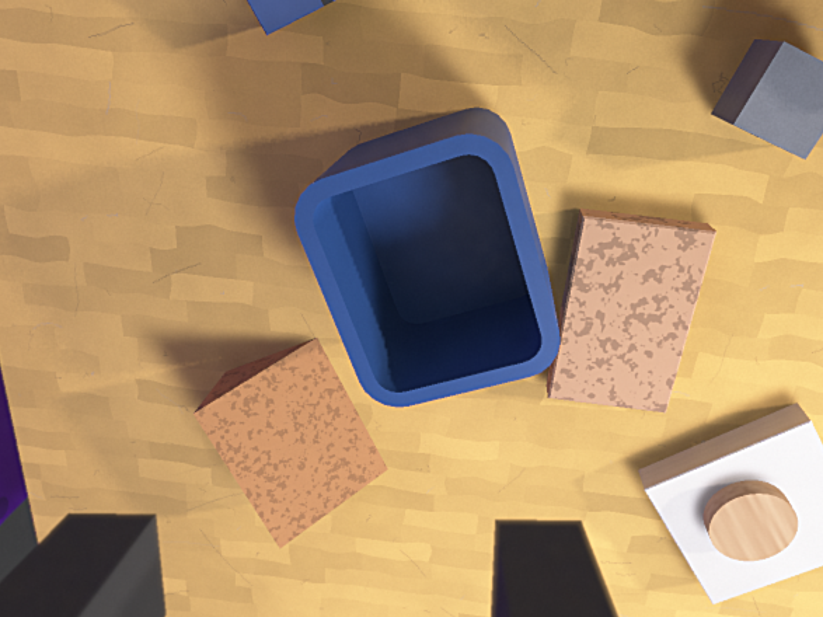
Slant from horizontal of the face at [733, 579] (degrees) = 0
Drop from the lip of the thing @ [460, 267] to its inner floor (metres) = 0.057
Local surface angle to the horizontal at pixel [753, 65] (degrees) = 90
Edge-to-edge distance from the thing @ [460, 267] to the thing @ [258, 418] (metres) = 0.033
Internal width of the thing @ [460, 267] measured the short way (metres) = 0.056
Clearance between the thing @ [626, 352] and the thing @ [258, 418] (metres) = 0.083
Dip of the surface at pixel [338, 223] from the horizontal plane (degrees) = 90
